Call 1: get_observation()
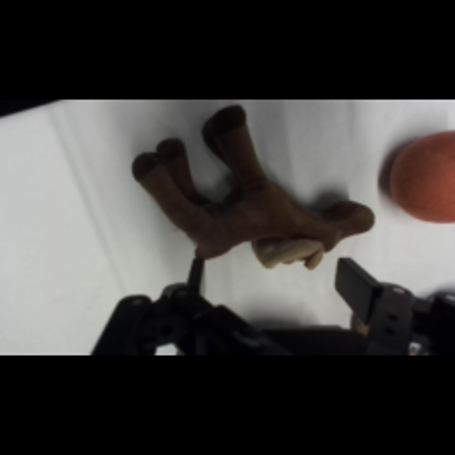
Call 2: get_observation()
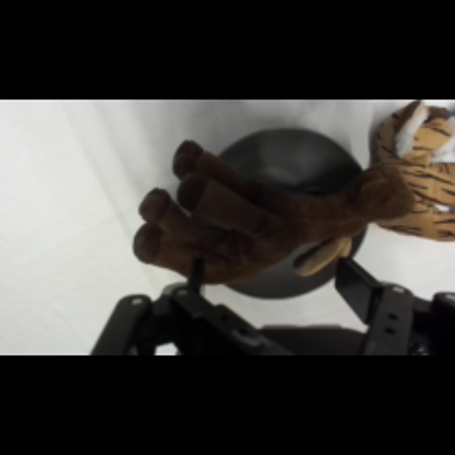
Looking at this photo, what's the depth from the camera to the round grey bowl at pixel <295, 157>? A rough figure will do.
From where the picture was taken, the round grey bowl at pixel <295, 157> is about 10 inches away.
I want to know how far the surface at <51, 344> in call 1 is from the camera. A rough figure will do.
The distance between the camera and the surface at <51, 344> in call 1 comes out to 12 inches.
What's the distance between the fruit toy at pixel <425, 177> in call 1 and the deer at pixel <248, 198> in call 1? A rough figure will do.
The direct distance between the fruit toy at pixel <425, 177> in call 1 and the deer at pixel <248, 198> in call 1 works out to 7 inches.
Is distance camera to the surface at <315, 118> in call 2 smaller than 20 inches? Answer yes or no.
yes
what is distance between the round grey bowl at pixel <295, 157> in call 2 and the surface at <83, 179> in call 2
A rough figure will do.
The distance of the round grey bowl at pixel <295, 157> in call 2 from the surface at <83, 179> in call 2 is about 9 inches.
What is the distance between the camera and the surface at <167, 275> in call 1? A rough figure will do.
Judging by eye, the surface at <167, 275> in call 1 is 12 inches from the camera.
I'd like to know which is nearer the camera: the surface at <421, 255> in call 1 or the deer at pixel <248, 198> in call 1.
The surface at <421, 255> in call 1 and the deer at pixel <248, 198> in call 1 differ in depth, and the closer of them is the deer at pixel <248, 198> in call 1.
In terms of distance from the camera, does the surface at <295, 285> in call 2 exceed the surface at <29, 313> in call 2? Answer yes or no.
no
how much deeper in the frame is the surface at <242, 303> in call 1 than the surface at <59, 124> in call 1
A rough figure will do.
Along the optical axis, the surface at <242, 303> in call 1 lies beyond the surface at <59, 124> in call 1 by 3 inches.
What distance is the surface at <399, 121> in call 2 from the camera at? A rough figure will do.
The depth of the surface at <399, 121> in call 2 is 9 inches.
